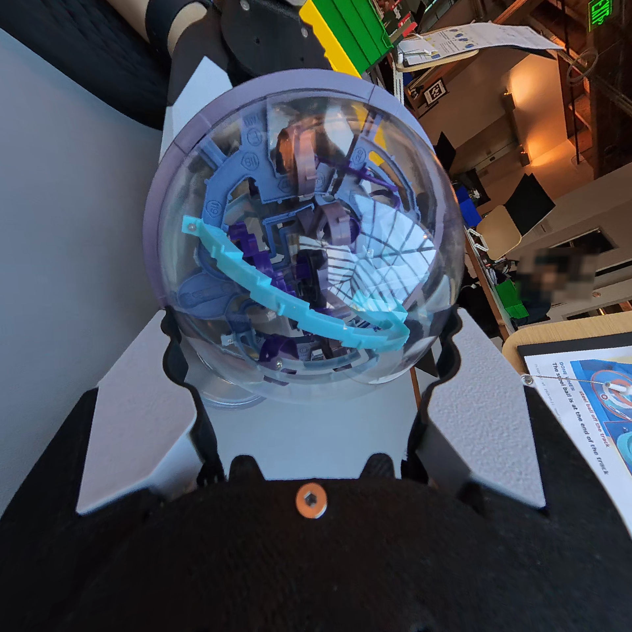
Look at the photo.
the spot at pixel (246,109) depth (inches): 4
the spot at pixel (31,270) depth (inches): 5
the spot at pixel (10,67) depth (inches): 7
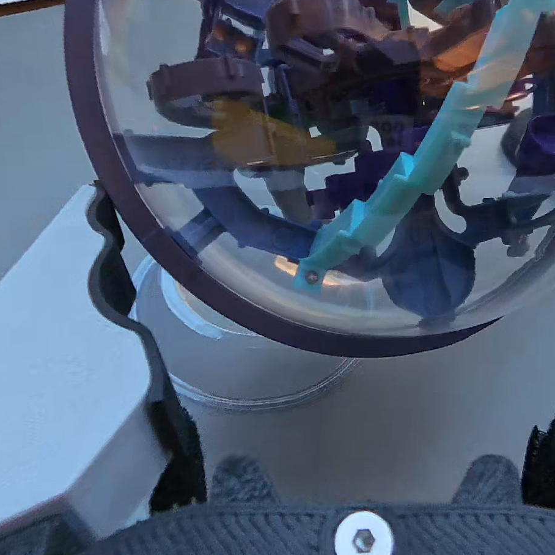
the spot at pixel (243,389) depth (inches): 8
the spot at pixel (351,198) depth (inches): 4
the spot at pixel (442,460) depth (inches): 8
